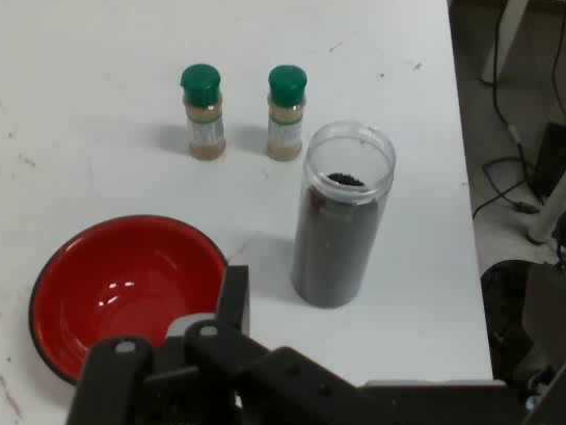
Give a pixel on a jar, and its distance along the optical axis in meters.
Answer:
342,214, 0.43m
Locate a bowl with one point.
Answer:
124,289
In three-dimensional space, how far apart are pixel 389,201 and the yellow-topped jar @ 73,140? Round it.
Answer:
This photo doesn't show any yellow-topped jar.
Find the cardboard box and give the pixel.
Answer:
This photo doesn't show any cardboard box.
